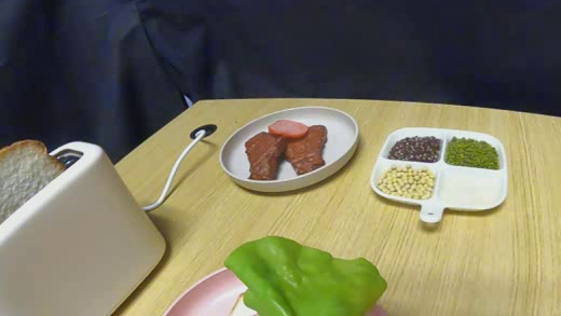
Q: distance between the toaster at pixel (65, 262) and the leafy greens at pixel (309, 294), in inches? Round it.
Approximately 10 in
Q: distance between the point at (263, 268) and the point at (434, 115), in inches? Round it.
Approximately 19 in
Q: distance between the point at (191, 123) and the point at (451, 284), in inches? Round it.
Approximately 25 in
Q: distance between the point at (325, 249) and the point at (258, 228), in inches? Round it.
Approximately 4 in
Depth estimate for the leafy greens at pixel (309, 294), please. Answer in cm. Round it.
Approximately 15 cm
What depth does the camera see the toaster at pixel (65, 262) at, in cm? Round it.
Approximately 27 cm
